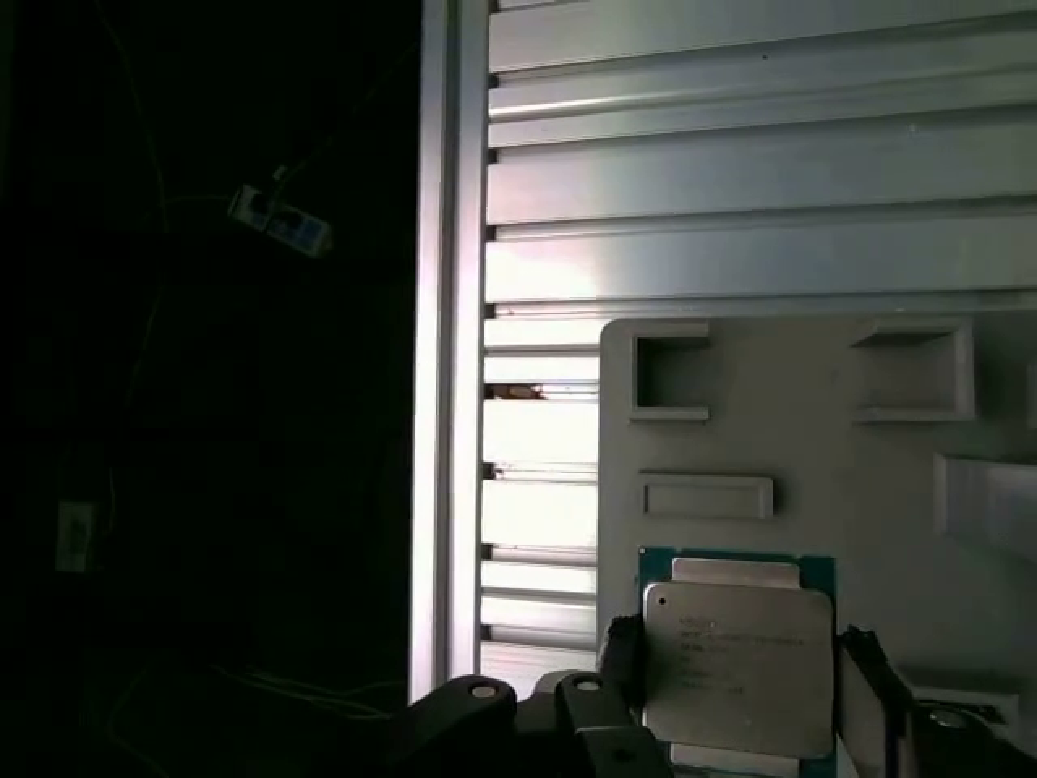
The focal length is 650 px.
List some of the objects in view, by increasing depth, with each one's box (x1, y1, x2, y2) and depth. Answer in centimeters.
1. gray plastic tray: [598, 313, 1037, 694], 26.6 cm
2. white power strip: [228, 185, 332, 258], 102.5 cm

